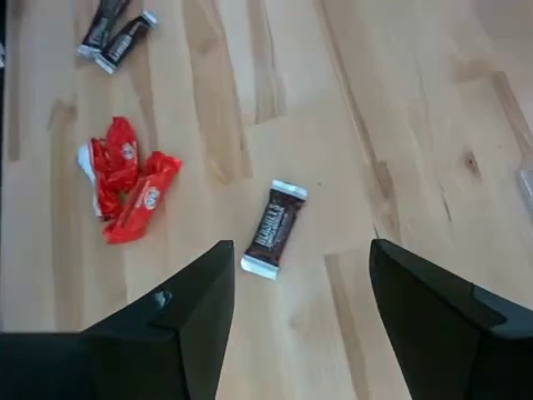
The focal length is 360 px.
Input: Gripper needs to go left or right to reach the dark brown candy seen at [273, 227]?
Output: Left
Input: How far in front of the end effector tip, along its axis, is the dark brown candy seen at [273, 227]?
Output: About 6.6 in
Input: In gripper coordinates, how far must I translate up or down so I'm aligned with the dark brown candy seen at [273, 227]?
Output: 2.7 in down
